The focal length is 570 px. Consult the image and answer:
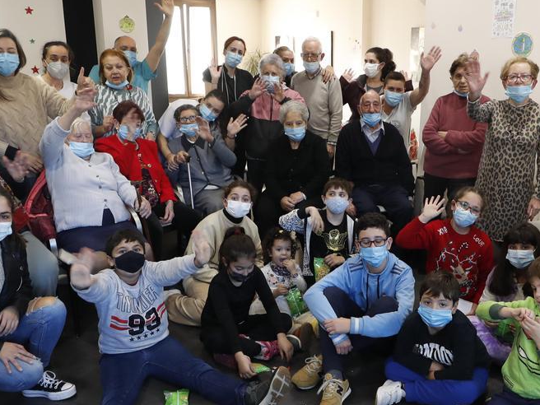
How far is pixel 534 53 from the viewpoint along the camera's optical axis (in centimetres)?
412

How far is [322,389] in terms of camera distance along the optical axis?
259 cm

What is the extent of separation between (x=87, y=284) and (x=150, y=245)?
87 cm

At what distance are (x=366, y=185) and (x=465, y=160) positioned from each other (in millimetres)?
726

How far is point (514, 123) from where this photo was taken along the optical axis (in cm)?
320

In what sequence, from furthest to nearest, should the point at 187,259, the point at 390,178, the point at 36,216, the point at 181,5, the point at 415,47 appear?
the point at 181,5 > the point at 415,47 > the point at 390,178 > the point at 36,216 > the point at 187,259

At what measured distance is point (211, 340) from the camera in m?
2.99

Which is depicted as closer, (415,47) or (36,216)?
(36,216)

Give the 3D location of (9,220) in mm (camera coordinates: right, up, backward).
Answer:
(-1077, -76, -2622)

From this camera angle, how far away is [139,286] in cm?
275

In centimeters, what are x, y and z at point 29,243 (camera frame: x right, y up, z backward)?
(-123, -21, -322)

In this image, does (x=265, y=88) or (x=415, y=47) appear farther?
(x=415, y=47)

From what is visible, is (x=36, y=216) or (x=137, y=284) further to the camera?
(x=36, y=216)

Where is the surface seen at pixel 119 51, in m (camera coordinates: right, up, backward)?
(-1.04, 1.07, -4.29)

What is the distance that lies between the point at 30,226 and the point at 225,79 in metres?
2.10

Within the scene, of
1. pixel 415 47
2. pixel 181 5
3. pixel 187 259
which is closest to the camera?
pixel 187 259

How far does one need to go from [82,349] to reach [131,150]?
1264 millimetres

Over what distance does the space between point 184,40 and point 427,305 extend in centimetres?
1188

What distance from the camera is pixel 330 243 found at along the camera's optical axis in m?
3.59

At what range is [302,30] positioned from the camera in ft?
38.3

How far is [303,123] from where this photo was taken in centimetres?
405

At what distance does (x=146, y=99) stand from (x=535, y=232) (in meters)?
2.91

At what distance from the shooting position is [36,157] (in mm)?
3461
